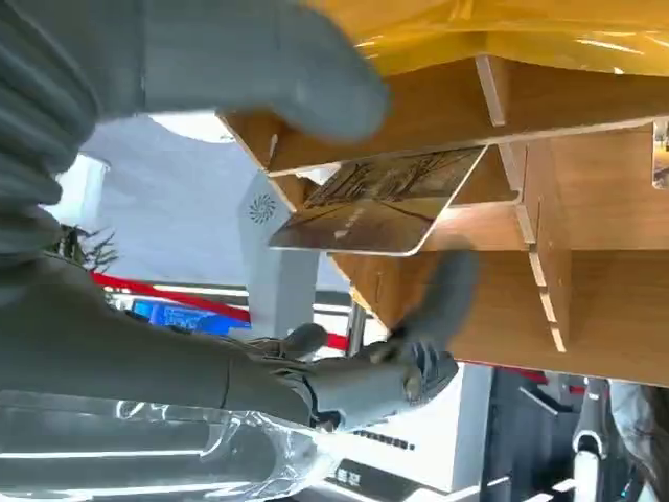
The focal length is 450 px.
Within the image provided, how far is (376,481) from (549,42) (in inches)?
231.47

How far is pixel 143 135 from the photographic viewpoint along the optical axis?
7.434 feet

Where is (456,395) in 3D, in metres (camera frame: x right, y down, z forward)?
(1.410, 1.673, 5.126)

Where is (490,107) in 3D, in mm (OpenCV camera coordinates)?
(45, -41, 126)

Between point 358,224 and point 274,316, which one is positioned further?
point 274,316

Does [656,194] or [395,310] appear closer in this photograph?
[656,194]

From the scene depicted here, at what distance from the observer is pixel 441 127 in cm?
14.3

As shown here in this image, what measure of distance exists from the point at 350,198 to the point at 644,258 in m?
0.15

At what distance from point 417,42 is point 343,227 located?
2.17 inches

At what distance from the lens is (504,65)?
0.422ft

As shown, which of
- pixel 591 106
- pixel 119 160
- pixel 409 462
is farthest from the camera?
pixel 409 462

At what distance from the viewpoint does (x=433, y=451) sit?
509.9cm

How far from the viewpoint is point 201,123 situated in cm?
27.6

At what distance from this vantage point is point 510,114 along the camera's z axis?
13.0 cm

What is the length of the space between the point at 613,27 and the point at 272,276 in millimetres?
1186

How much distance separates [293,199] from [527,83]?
0.350 ft

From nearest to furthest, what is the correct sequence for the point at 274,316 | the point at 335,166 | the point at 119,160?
the point at 335,166 < the point at 274,316 < the point at 119,160

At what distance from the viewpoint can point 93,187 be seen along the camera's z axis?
273.3 cm

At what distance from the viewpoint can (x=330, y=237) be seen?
0.13 metres

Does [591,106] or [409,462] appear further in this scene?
[409,462]

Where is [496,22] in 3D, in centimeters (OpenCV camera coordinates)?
(4.0, -5.6, 10.8)

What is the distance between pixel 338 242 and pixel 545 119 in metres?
0.07

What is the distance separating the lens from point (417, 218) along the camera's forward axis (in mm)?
118
